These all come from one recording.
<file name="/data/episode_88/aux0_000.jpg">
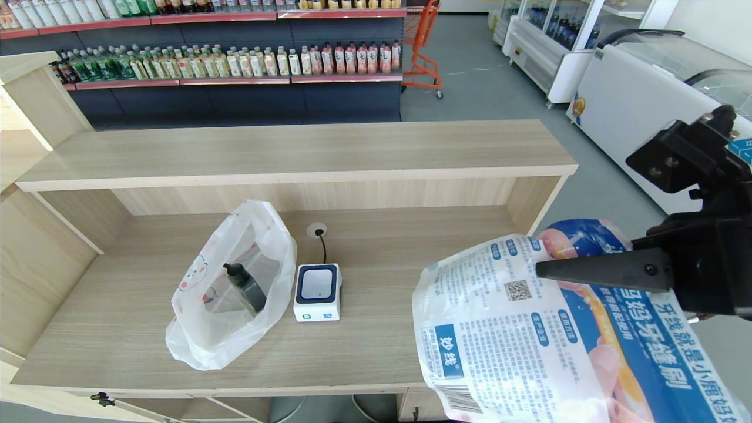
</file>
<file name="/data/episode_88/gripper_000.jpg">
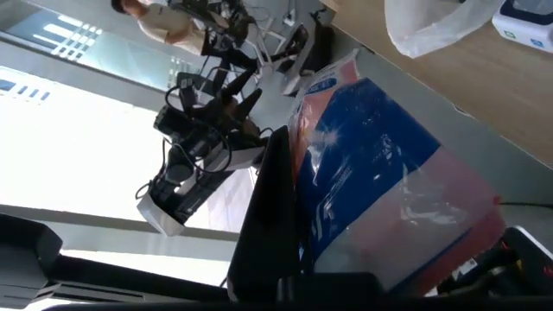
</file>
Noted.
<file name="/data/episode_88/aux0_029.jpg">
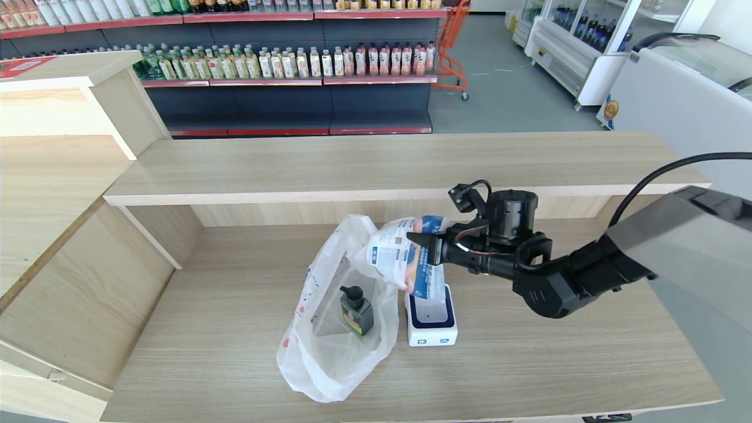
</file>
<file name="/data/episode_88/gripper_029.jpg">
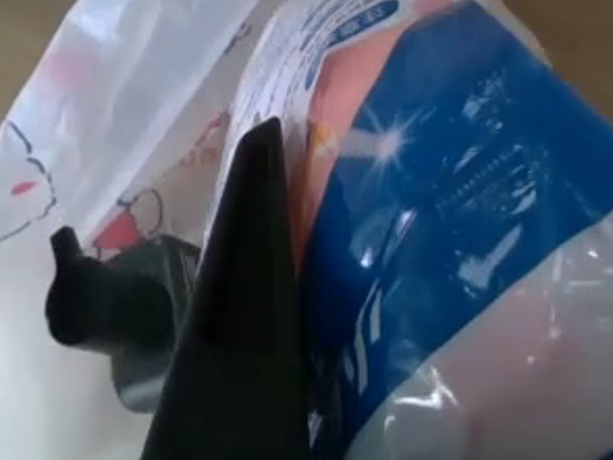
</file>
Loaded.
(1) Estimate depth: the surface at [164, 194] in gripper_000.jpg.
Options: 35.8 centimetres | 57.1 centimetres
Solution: 57.1 centimetres
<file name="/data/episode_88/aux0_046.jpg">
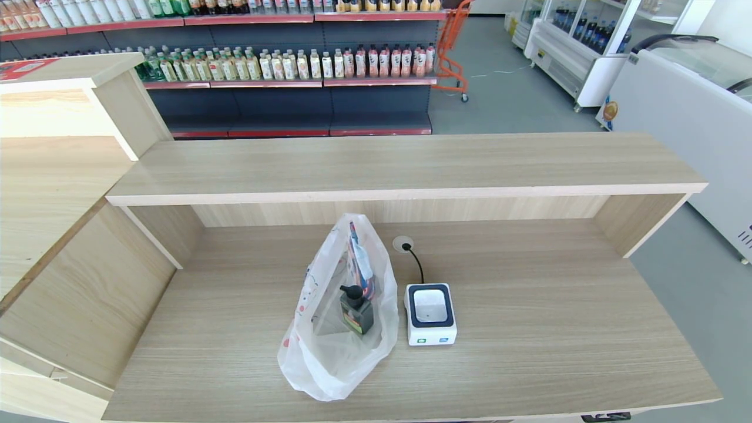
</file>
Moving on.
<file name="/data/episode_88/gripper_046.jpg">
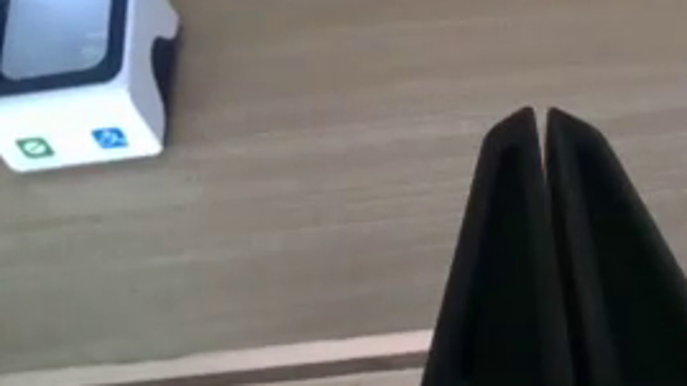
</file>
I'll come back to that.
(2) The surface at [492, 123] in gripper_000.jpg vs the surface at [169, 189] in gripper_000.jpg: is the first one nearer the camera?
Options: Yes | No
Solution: Yes
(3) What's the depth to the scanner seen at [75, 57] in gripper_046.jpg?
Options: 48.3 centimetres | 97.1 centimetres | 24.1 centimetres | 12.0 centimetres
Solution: 48.3 centimetres
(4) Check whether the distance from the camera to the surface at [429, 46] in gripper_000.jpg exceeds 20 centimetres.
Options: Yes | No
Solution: Yes
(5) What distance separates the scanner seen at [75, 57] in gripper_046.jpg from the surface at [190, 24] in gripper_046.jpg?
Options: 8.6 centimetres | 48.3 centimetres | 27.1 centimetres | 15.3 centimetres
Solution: 8.6 centimetres
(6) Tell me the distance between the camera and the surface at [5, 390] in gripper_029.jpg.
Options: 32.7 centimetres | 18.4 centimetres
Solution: 32.7 centimetres
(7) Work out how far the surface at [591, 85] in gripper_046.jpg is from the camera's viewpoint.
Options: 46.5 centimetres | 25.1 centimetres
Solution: 46.5 centimetres
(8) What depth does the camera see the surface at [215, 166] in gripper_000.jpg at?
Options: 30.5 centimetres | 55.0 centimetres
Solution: 55.0 centimetres
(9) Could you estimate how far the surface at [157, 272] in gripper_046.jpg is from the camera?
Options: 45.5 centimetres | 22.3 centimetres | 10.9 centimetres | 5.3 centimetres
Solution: 45.5 centimetres
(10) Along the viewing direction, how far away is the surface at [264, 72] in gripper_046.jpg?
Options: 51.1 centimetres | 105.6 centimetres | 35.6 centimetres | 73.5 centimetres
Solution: 51.1 centimetres
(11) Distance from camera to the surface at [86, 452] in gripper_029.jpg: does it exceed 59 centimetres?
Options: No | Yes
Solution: No
